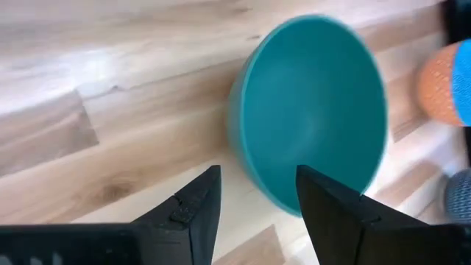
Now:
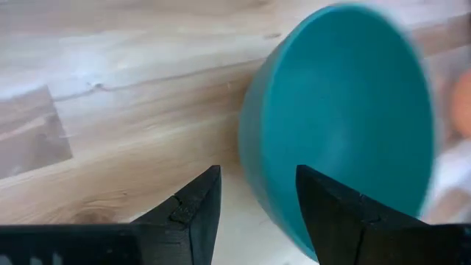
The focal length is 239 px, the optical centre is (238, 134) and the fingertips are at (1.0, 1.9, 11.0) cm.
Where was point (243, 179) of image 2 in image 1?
[233, 157]
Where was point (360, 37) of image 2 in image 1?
[321, 39]
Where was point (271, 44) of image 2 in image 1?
[252, 45]
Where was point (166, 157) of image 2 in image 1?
[171, 141]
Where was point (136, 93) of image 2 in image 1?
[144, 91]
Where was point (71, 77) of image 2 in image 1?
[94, 81]
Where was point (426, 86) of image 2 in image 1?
[380, 79]
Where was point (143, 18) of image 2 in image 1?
[147, 30]
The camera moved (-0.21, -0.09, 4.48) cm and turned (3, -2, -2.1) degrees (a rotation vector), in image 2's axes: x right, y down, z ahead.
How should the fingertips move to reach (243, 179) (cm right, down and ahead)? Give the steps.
Match in image 1: (233, 157)
Lens distortion: small
With the camera's turn undone = (233, 157) rotated by (-3, 2, 2.1) degrees = (240, 170)
Parallax in y = 170 - 179 = -9 px, too small to triangulate
Estimated depth ~ 20.3 cm
Right of the camera = (x - centre x) * depth / focal length = (243 - 238) * 20.3 / 239 = 0.4 cm
Down from the camera = (y - centre y) * depth / focal length = (179 - 134) * 20.3 / 239 = 3.8 cm
From the fingertips = (right, down, depth) - fingertips = (0.4, 3.8, 20.3) - (1.0, 1.9, 11.0) = (-0.6, 1.9, 9.3) cm
Is that point where the fingertips would close? no
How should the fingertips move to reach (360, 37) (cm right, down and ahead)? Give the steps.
Match in image 1: (321, 39)
Lens distortion: small
With the camera's turn undone = (321, 39) rotated by (-3, 2, 2.1) degrees = (332, 55)
Parallax in x = 332 - 360 = -28 px
Pixels from centre = 332 - 238 = 94 px
Depth = (focal length * move right - pixels from centre * move ahead) / parallax = (239 * (-0.21) - 94 * 4.48) / (-28) = (-50.19 - 421.12) / (-28) = -471.31 / (-28) = 16.8 cm
Right of the camera = (x - centre x) * depth / focal length = (360 - 238) * 16.8 / 239 = 8.6 cm
Down from the camera = (y - centre y) * depth / focal length = (37 - 134) * 16.8 / 239 = -6.8 cm
From the fingertips = (right, down, depth) - fingertips = (8.6, -6.8, 16.8) - (1.0, 1.9, 11.0) = (7.6, -8.7, 5.8) cm
Is that point where the fingertips would close? no
